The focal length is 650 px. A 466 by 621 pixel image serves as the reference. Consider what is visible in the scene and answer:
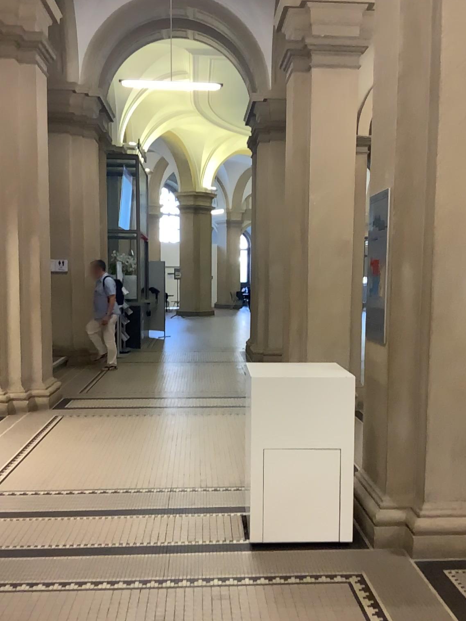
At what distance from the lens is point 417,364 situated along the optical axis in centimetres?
369

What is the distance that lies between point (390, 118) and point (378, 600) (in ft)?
8.51

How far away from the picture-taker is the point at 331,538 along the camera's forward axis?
3684mm

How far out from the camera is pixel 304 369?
12.2ft

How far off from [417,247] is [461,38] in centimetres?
114

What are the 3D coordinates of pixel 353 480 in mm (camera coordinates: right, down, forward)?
(756, 1066, 4055)

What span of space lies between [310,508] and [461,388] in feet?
3.59

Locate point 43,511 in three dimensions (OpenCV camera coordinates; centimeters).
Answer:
(-123, 131, 425)

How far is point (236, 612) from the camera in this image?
2.99 m

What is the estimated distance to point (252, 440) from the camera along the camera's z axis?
372 centimetres

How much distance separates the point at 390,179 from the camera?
12.3ft

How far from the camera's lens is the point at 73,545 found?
12.3 ft

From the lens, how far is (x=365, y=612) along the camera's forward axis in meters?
2.99

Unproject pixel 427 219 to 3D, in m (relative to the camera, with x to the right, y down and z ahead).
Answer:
(1.07, -0.50, 3.60)

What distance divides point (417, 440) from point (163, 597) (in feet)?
5.39

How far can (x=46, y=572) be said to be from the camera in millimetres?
3394
